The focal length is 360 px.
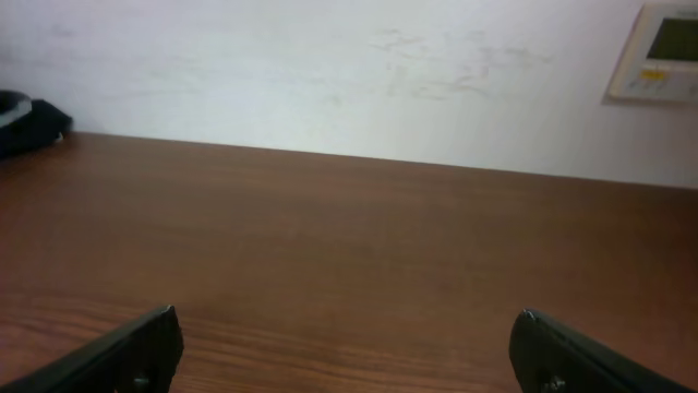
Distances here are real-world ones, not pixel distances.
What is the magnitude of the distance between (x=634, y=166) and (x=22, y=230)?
0.89 meters

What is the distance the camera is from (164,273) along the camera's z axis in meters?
0.35

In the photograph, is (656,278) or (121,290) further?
(656,278)

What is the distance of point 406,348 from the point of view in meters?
0.29

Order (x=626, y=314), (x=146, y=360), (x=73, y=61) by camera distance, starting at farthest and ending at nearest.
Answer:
(x=73, y=61)
(x=626, y=314)
(x=146, y=360)

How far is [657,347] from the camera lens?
1.001 ft

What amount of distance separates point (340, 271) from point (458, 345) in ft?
0.43

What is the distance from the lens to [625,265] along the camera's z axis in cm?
40.4

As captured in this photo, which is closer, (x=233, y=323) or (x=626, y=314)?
(x=233, y=323)

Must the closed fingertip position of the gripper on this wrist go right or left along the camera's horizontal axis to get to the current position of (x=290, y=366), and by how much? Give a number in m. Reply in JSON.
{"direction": "left", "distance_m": 0.042}

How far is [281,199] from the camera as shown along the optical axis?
19.29 inches

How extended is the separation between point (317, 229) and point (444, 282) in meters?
0.16

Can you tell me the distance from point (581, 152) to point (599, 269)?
0.28m

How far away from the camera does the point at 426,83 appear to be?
1.865 ft

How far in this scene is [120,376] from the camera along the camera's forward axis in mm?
70

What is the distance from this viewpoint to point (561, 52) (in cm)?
53.1

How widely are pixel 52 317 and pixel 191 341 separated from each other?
4.92 inches

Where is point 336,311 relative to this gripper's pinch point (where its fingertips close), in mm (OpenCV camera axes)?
(-8, 71, 226)

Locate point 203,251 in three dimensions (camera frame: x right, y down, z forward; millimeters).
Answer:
(-155, 62, 385)

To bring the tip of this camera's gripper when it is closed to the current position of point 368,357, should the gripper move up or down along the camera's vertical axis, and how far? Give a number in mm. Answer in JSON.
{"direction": "down", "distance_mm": 95}

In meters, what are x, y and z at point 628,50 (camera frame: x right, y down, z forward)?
(0.416, -0.212, 0.515)

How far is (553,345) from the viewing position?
7.7 cm

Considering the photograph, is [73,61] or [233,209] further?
[73,61]

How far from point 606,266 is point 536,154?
0.847 feet

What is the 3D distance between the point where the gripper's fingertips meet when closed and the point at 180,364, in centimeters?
23.3

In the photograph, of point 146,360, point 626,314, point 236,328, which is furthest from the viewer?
point 626,314

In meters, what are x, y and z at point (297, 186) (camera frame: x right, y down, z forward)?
(-0.072, -0.013, 0.528)
